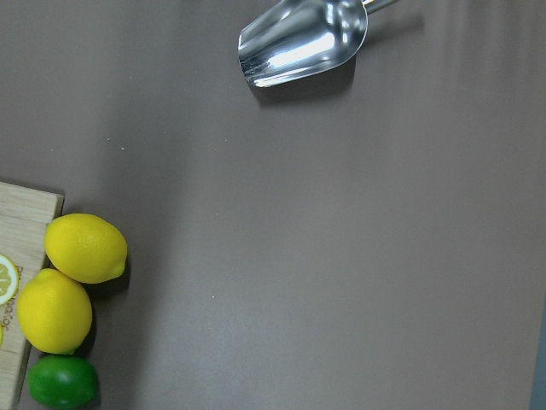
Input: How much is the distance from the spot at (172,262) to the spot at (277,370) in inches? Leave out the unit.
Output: 6.8
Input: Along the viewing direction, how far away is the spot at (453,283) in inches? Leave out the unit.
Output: 18.4
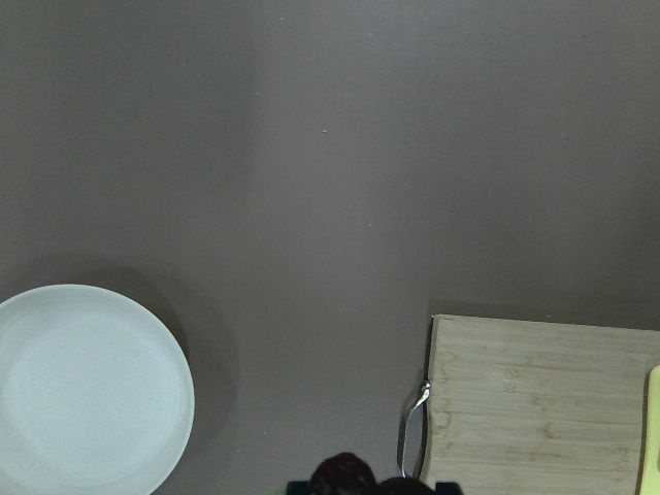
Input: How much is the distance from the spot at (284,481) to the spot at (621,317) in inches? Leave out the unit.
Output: 13.8
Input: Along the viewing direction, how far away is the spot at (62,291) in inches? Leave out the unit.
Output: 15.5
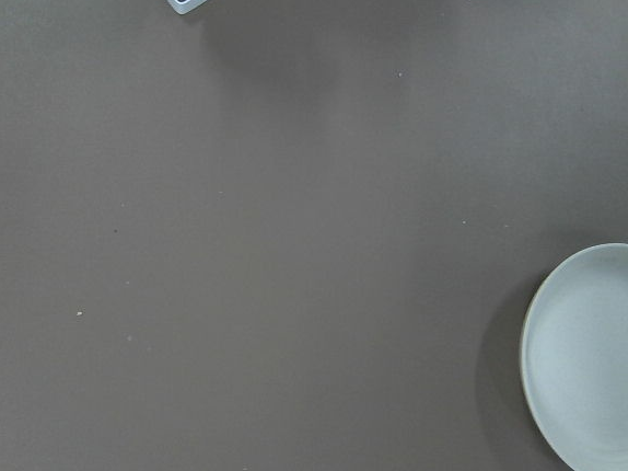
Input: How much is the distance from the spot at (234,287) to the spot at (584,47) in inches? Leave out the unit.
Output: 16.0
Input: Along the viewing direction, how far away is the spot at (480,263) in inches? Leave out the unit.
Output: 16.9
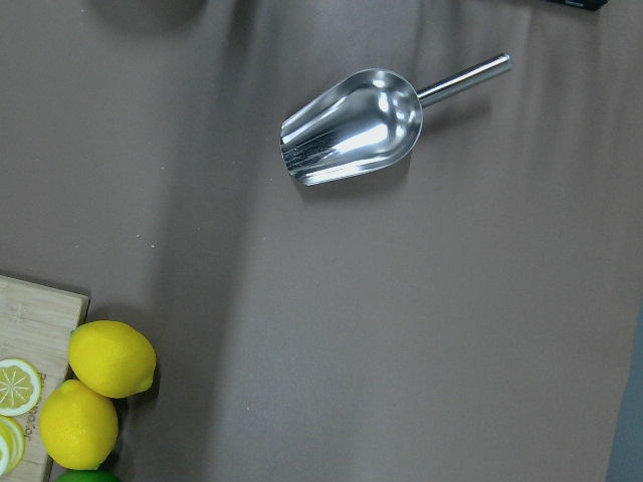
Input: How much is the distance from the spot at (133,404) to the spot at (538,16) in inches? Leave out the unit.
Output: 23.6
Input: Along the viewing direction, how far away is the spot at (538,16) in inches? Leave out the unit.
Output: 19.7
